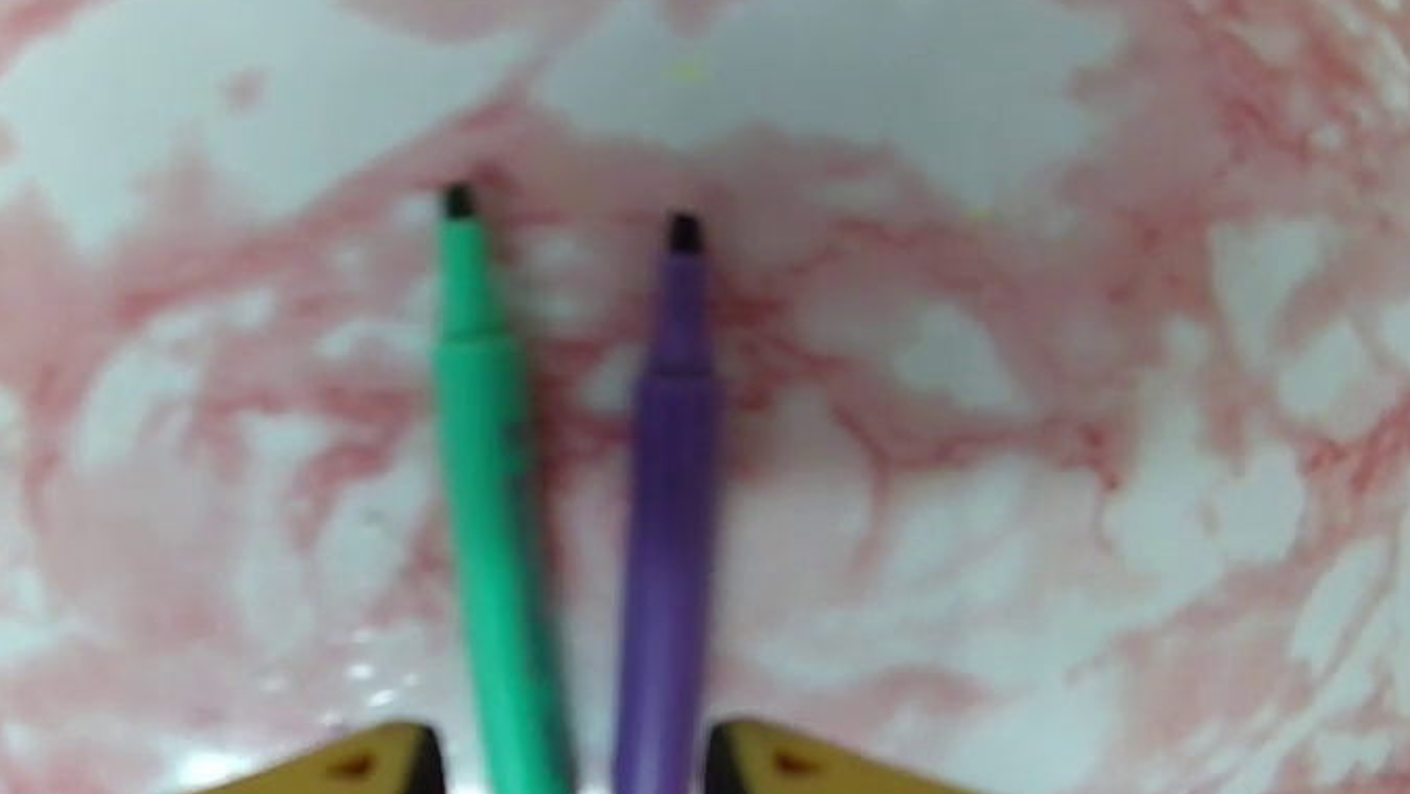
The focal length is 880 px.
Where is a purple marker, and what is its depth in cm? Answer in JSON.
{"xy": [675, 414], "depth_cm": 13.6}
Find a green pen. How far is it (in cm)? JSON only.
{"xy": [496, 554], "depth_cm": 13.8}
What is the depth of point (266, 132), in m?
0.15
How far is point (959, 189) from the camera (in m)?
0.14
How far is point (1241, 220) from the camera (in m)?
0.13
